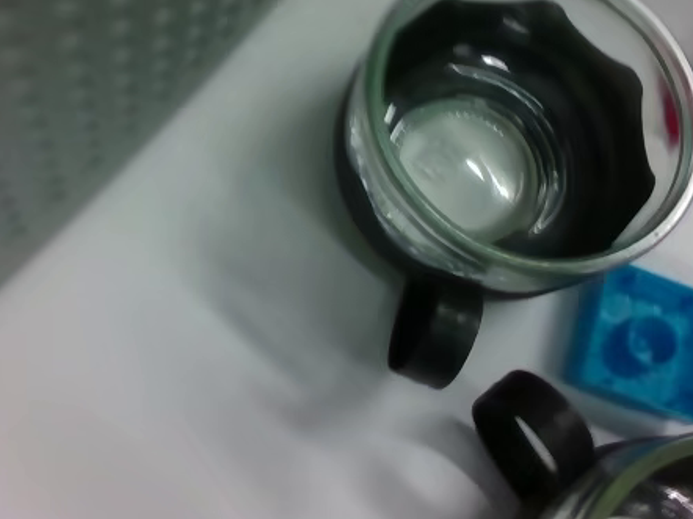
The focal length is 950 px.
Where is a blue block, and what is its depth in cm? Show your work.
Location: (649, 342)
Edge pixels: (631, 409), (661, 276)
Apparent span = sqrt((661 - 631)**2 + (409 - 276)**2) = 136 px
Physical span ~ 3.4 cm
Distance from the camera = focal length * physical span / apparent span = 950 * 3.4 / 136 = 23.8 cm
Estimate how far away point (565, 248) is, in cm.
22.7
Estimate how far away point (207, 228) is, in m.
0.240
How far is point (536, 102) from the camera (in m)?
0.245
